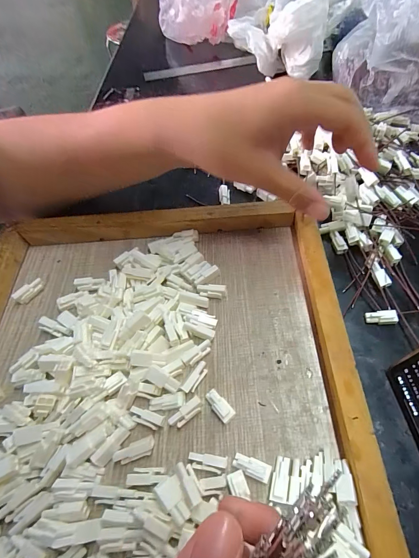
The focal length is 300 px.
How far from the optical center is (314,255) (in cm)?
25.4

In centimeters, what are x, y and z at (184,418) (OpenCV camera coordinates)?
(-1.4, 9.8, 20.4)

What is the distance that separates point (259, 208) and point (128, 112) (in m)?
0.132

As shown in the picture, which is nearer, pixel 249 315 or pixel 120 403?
pixel 120 403

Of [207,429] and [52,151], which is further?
[52,151]

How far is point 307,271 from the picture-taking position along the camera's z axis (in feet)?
0.813

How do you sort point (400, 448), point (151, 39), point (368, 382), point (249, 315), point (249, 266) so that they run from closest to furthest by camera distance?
1. point (400, 448)
2. point (368, 382)
3. point (249, 315)
4. point (249, 266)
5. point (151, 39)

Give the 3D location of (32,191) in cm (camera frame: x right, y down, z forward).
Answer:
(-16.6, -8.3, 32.8)

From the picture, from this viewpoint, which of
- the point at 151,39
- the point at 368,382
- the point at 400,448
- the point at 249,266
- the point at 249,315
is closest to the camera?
the point at 400,448

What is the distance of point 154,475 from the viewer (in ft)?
0.615

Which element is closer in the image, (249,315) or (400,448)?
(400,448)

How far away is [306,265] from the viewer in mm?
252

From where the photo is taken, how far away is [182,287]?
26.7 cm

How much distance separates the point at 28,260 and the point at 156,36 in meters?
1.337

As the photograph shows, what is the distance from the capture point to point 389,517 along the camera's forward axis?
14.3 centimetres

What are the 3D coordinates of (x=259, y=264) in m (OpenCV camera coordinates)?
(0.052, -0.012, 0.279)

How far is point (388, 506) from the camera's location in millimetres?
146

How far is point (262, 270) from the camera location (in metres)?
0.275

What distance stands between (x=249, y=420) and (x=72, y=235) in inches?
9.48

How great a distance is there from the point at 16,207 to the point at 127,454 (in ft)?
0.902

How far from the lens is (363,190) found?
28.7 cm

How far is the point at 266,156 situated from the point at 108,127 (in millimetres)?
134

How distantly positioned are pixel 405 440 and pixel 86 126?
0.346 meters
